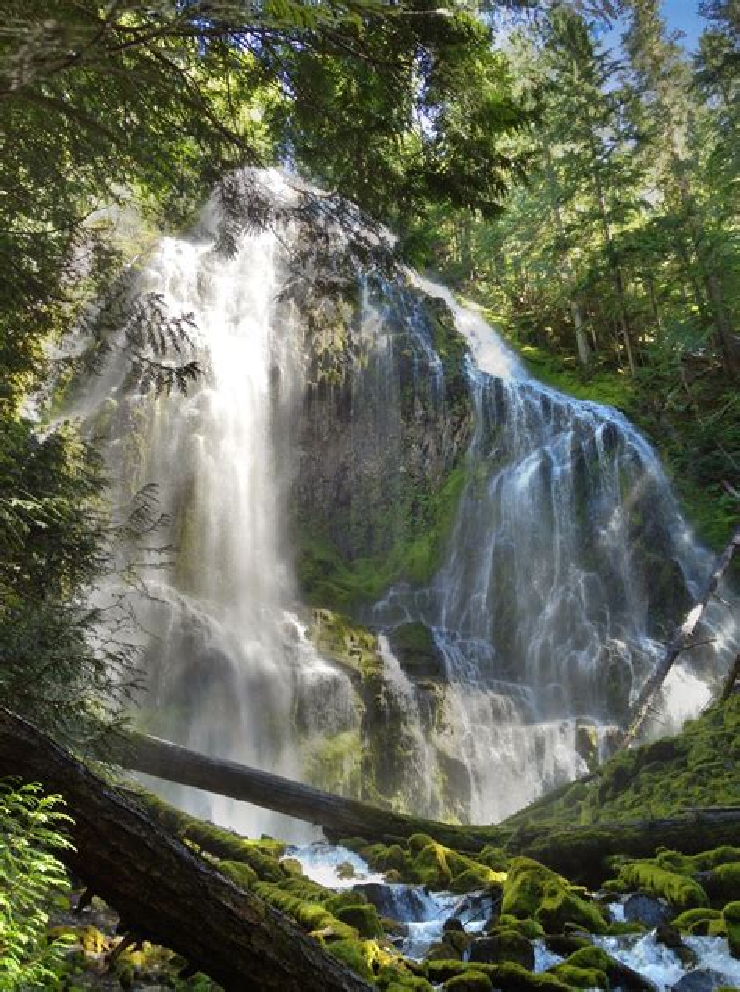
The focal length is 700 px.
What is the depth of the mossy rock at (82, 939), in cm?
368.9
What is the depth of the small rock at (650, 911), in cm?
484.4
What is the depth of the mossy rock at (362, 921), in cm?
457.0
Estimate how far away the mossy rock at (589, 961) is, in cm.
399.8
